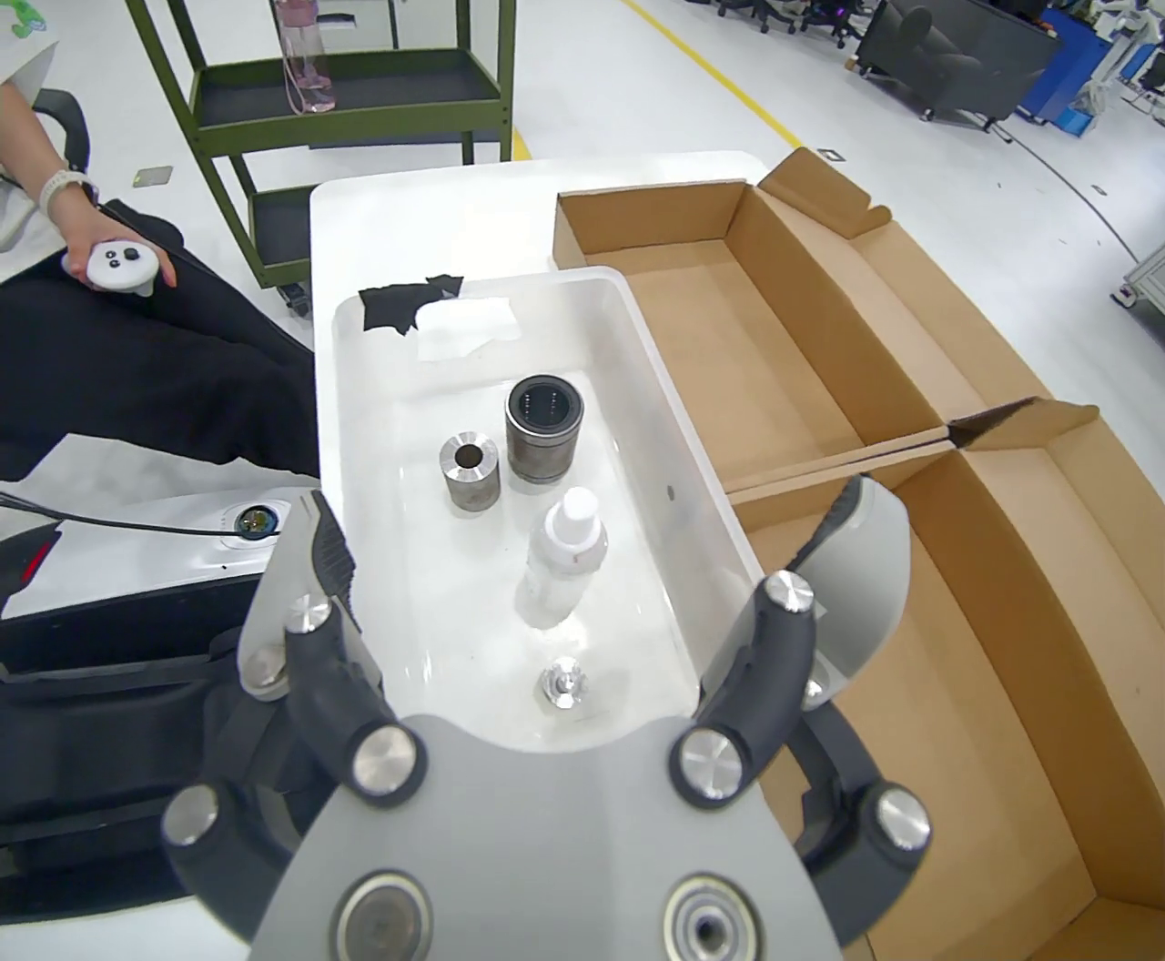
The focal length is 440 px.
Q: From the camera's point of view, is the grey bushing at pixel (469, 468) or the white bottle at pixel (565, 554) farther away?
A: The grey bushing, by depth.
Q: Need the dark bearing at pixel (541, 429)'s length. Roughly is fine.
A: close to 8 centimetres
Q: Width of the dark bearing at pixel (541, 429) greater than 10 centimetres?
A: No
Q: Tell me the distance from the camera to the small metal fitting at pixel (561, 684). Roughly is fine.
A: That's 27 centimetres.
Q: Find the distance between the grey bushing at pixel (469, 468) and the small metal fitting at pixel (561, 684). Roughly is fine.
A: It comes to 15 centimetres.
